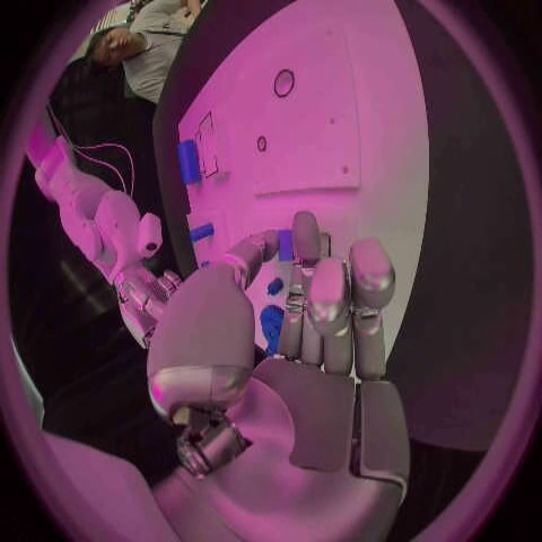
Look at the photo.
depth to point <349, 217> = 11.1 cm
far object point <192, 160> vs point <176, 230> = point <176, 230>
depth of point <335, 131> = 8.9 cm
